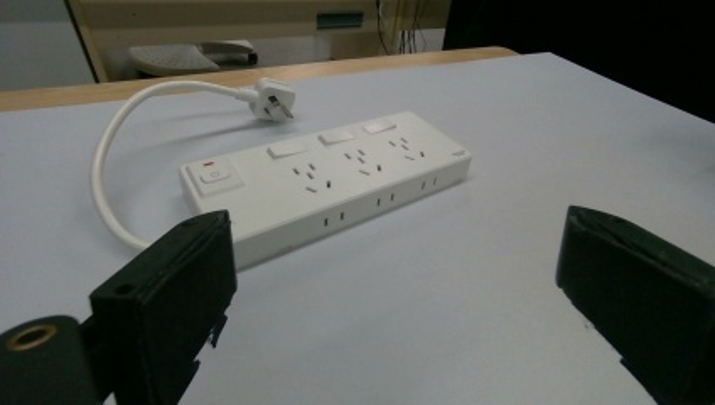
The camera is separated from the spot at [370, 216] by 268 millimeters.
Out of the spot at [663, 151] and the spot at [363, 68], the one further from the camera is the spot at [363, 68].
The camera is separated from the spot at [253, 169] by 257 millimeters.
The camera is separated from the spot at [307, 367] by 182 millimeters.
By my estimate, the spot at [663, 326] is 64 millimeters from the camera.
Between the spot at [307, 367] and the spot at [663, 151], the distance is 447 millimeters.
Along the camera's viewing axis, the spot at [326, 223] is 246 millimeters out.
